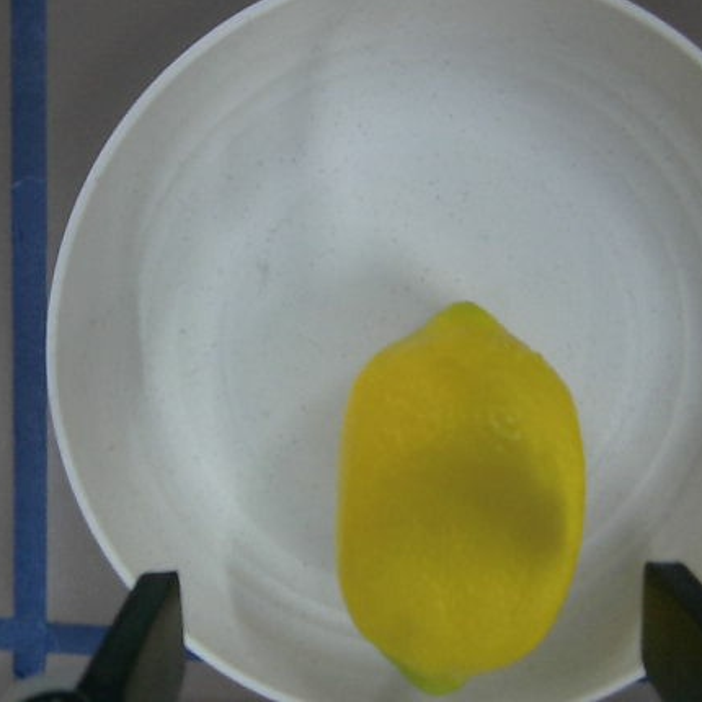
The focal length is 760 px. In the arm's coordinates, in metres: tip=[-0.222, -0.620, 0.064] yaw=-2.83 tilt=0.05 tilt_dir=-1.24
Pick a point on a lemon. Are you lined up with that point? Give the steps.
Lemon: at (461, 495)
Spot straight below the gripper: (406, 580)
Offset right in the picture ≈ 0.011 m
Offset up in the picture ≈ 0.018 m
Picture right, in the arm's axes = (cos(yaw), sin(yaw)) = (cos(-2.83), sin(-2.83)) = (-0.952, -0.307)
Picture up, in the arm's axes = (-sin(yaw), cos(yaw)) = (0.307, -0.952)
Move = offset right × picture right + offset up × picture up = 0.011 × (-0.952, -0.307) + 0.018 × (0.307, -0.952) = (-0.005, -0.021) m
Goal = tip + move = (-0.222, -0.620) + (-0.005, -0.021) = (-0.227, -0.641) m
Length of the move = √((-0.005)² + (-0.021)²) = 0.022 m
Lined up (within 0.02 m)? 0.022 ≥ 0.02, so no
